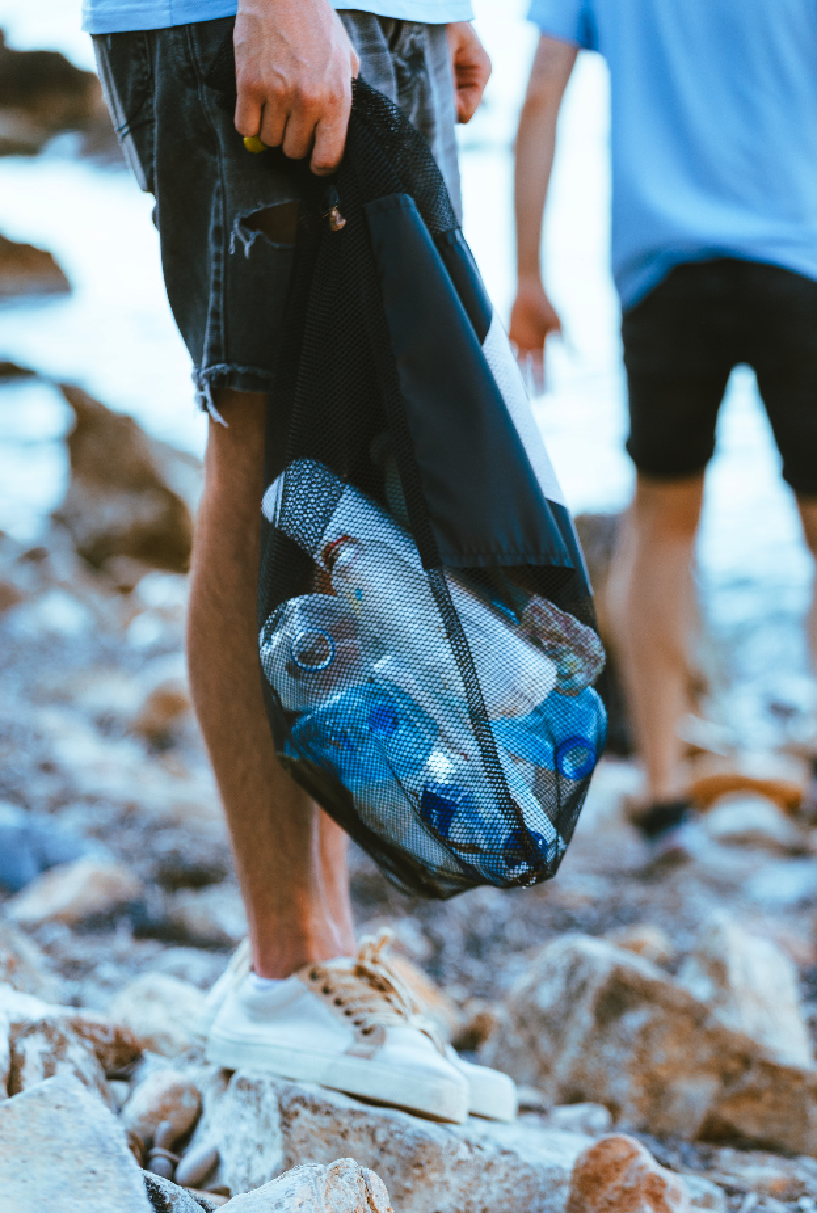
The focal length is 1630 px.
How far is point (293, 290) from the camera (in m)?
1.19
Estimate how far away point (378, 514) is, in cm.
115.5
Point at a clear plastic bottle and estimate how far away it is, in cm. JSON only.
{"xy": [425, 635], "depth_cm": 112.3}
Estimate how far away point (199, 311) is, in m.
1.24
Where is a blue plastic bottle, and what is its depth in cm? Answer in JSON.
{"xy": [378, 761], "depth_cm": 113.1}
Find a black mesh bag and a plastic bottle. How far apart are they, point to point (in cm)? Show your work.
Black mesh bag: pixel (416, 547), depth ≈ 113.4 cm
Plastic bottle: pixel (373, 525), depth ≈ 115.3 cm
Offset in the image plane ≈ 3.5 cm
Depth offset = 115.3 − 113.4 = 1.9 cm
Distance = √(offset in the image plane² + depth offset²) = √(3.5² + 1.9²) = 4.0 cm
